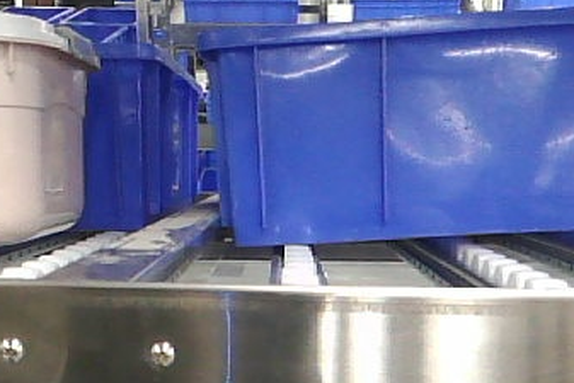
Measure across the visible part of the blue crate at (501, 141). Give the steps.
Real size ≈ 16.3 cm
Edges: (496, 14), (506, 232)
Size in the image = sqrt((506 - 496)^2 + (232 - 14)^2) = 218 px
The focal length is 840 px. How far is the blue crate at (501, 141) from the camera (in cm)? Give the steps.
Distance = focal length * real size / size in the image = 840 * 16.3 / 218 = 62.8 cm
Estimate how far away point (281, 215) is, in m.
0.675
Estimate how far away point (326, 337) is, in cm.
31.1
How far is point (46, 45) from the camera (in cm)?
56.6
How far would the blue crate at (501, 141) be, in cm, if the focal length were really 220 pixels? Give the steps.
Distance = focal length * real size / size in the image = 220 * 16.3 / 218 = 16.4 cm
